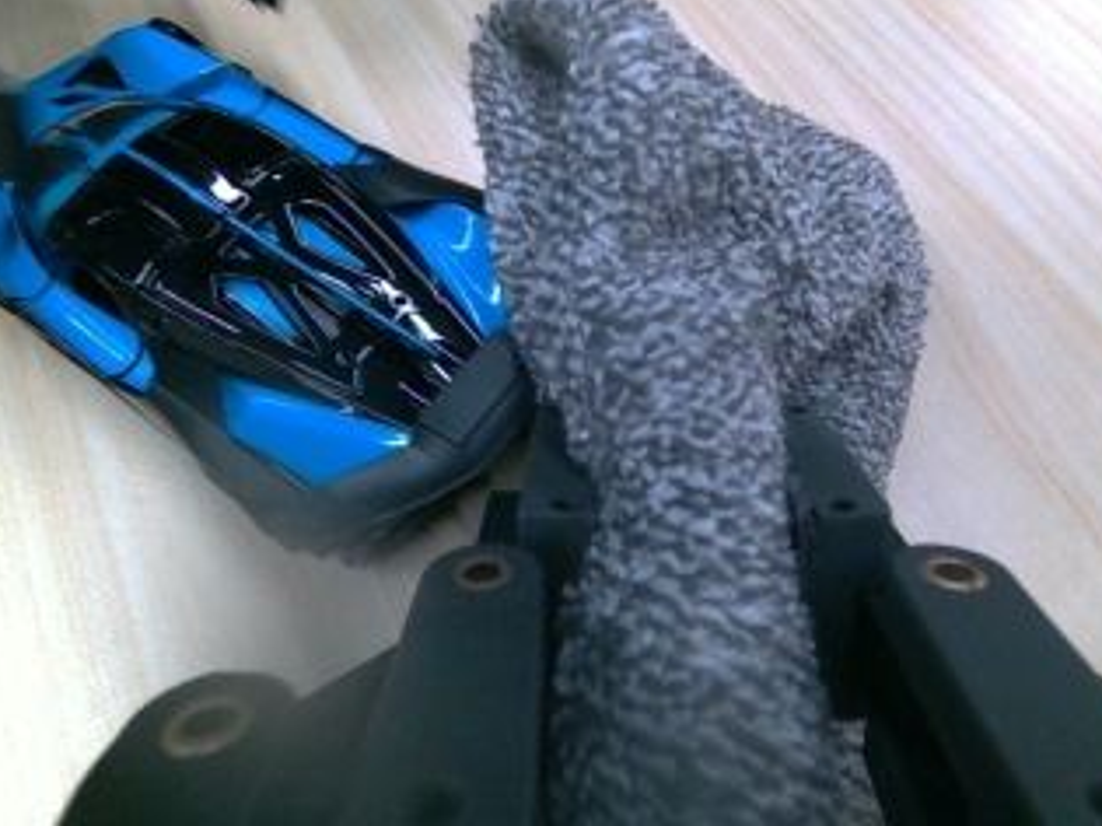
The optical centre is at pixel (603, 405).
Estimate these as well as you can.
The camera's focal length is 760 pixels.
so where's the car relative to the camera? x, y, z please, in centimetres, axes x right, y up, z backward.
[-6.1, 2.4, -13.0]

